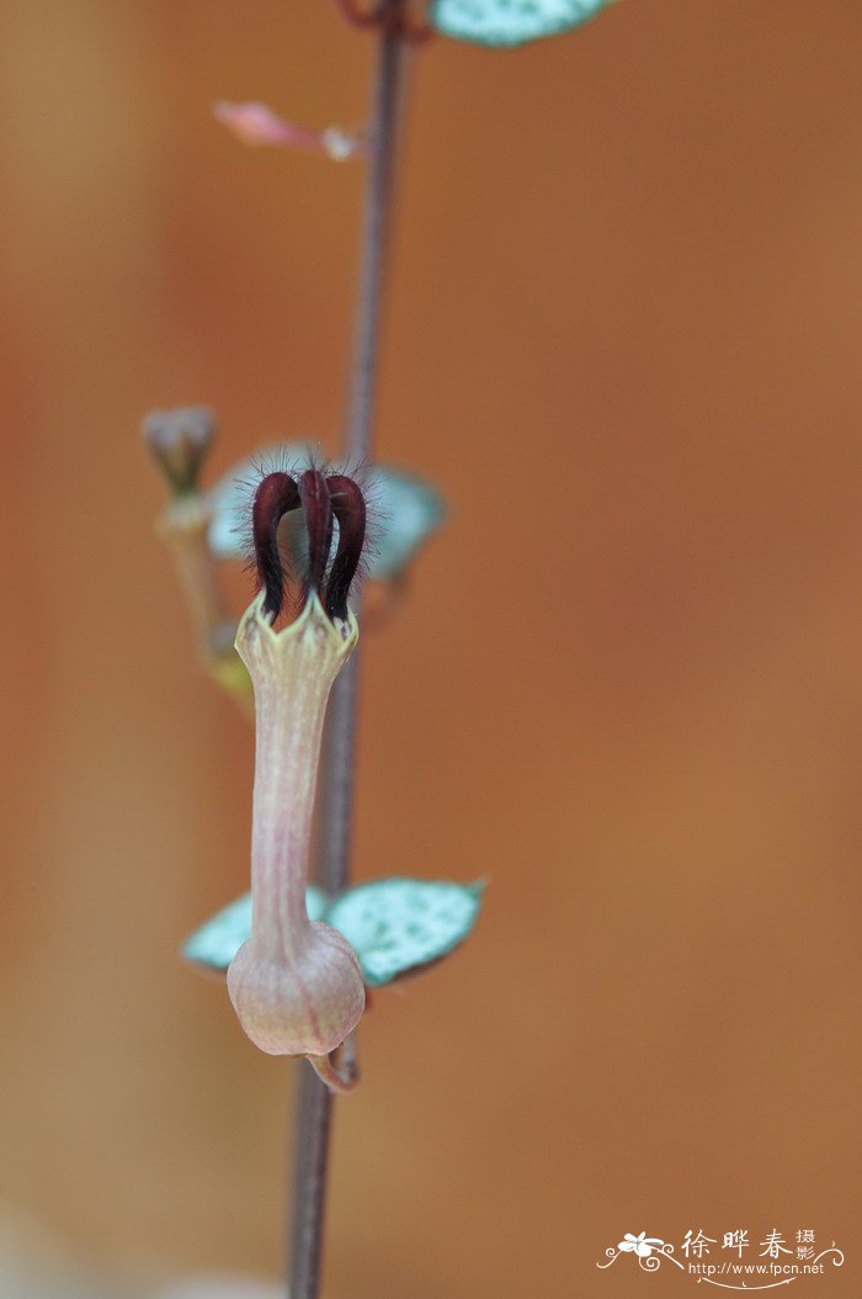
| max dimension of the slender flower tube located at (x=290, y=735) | 0.020 metres |
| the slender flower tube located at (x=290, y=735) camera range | 0.069 metres |
